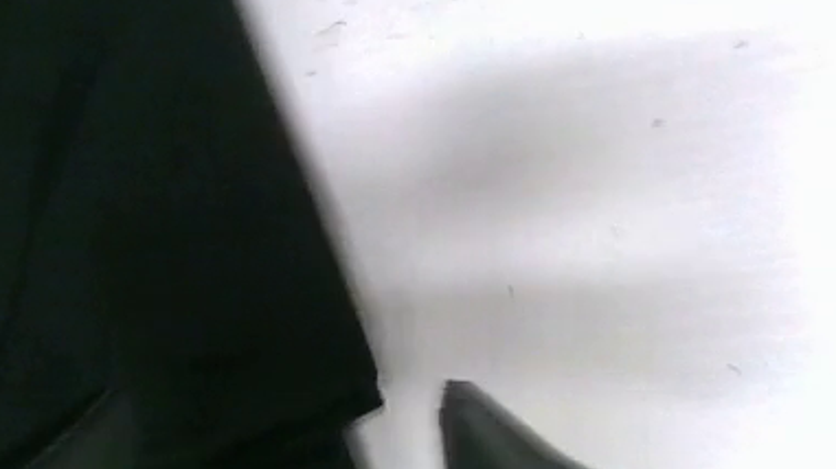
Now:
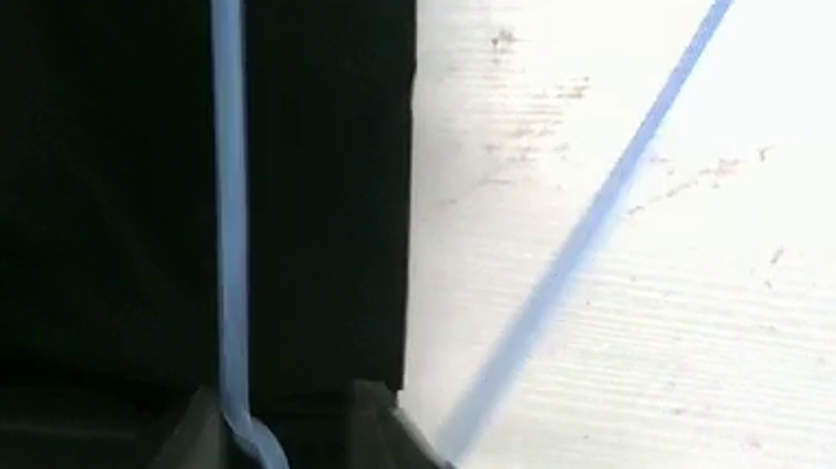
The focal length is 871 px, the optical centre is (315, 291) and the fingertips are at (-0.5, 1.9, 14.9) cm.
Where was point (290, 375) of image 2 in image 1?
[229, 418]
